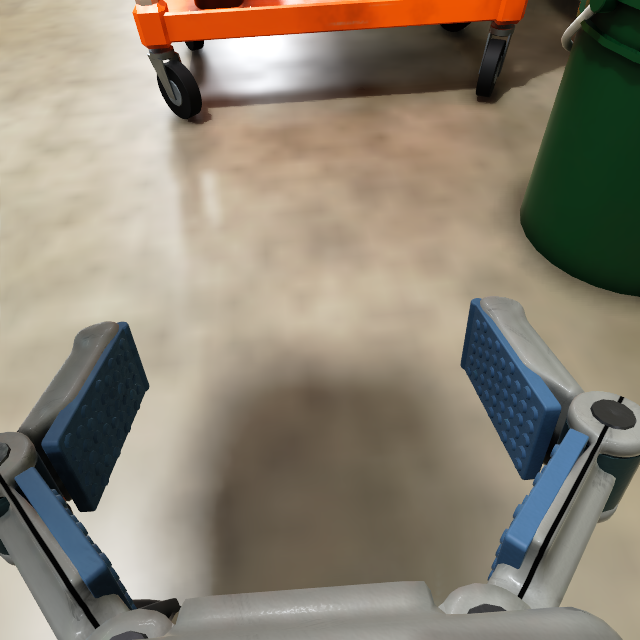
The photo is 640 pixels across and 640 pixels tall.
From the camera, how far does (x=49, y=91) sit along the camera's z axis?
963mm

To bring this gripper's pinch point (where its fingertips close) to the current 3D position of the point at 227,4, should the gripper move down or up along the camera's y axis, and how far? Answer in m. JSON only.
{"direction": "up", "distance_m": 0.558}

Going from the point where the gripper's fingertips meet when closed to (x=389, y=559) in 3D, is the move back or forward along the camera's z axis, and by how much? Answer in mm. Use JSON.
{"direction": "forward", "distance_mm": 255}

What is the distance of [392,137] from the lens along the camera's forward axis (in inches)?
32.03

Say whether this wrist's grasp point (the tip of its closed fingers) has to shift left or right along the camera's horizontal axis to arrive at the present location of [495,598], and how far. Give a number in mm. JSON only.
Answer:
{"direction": "right", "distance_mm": 29}

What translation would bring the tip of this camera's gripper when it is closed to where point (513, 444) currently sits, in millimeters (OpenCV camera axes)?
(51, 23, -27)

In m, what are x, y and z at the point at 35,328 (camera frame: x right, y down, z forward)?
(-0.350, 0.010, 0.561)

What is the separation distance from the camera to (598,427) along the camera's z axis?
0.087 meters

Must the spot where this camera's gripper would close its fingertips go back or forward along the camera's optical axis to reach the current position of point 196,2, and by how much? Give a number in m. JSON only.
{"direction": "forward", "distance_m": 0.671}

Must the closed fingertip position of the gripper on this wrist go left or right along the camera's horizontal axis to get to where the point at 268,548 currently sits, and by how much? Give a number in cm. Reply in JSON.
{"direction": "left", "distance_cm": 4.0}

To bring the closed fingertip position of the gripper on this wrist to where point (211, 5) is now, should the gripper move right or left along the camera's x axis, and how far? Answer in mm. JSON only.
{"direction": "left", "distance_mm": 184}

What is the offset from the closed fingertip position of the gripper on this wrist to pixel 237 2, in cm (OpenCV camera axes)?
(-14.1, -56.8, 67.1)

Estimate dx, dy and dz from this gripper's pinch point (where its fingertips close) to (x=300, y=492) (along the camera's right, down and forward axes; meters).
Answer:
(-0.013, 0.155, 0.292)

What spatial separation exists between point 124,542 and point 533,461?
1.344ft

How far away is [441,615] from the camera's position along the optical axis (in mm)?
53

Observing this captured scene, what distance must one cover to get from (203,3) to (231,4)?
0.048m

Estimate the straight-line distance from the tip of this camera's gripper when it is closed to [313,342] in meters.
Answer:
0.401

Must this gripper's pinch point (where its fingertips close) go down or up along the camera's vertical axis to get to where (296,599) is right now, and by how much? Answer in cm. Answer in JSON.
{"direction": "down", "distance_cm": 2.8}

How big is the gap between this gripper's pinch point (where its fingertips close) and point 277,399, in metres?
0.365
